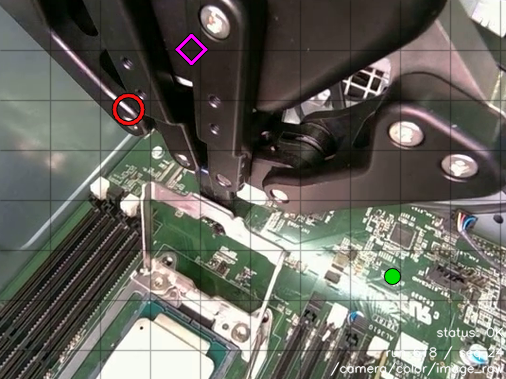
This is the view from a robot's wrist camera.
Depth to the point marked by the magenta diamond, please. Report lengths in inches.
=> 2.9
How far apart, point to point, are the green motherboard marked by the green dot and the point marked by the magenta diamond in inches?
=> 6.3
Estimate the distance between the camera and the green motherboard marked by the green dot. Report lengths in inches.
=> 7.5
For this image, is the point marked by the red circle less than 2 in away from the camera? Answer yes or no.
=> no
